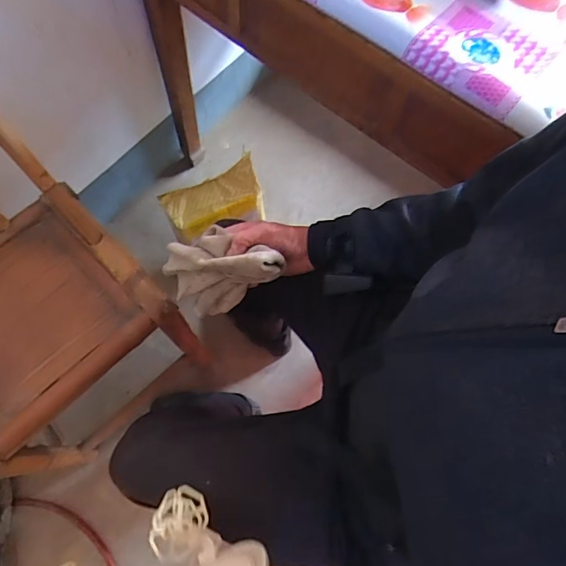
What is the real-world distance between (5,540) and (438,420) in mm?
1124

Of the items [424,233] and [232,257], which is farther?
[232,257]

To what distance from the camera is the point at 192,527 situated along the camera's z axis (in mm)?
553

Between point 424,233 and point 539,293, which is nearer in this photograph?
point 539,293

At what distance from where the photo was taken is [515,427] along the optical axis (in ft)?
0.728

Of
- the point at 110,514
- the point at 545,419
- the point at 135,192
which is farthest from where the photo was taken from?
the point at 135,192

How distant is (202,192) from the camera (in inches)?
40.50

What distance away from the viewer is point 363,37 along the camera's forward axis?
1.932 ft

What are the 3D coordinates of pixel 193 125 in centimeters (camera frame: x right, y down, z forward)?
(-26.5, -46.7, 127.7)

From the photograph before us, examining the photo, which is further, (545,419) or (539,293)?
(539,293)

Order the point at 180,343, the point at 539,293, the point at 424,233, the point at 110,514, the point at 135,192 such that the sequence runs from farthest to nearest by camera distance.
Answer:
the point at 135,192 → the point at 110,514 → the point at 180,343 → the point at 424,233 → the point at 539,293

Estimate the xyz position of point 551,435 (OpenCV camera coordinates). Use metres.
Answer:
(0.128, 0.073, 0.206)

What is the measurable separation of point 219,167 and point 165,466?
1043 millimetres

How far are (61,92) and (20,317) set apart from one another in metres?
0.518

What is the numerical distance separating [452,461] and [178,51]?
3.579 feet

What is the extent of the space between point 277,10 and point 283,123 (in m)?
0.829

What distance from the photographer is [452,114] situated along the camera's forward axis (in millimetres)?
574

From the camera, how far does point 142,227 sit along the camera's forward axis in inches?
51.43

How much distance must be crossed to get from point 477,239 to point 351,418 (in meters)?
0.261

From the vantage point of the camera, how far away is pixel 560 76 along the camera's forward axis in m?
0.536

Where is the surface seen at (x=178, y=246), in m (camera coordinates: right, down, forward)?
(-0.149, -0.052, 0.617)

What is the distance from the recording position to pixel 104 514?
1096 millimetres

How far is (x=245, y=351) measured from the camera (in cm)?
122.5
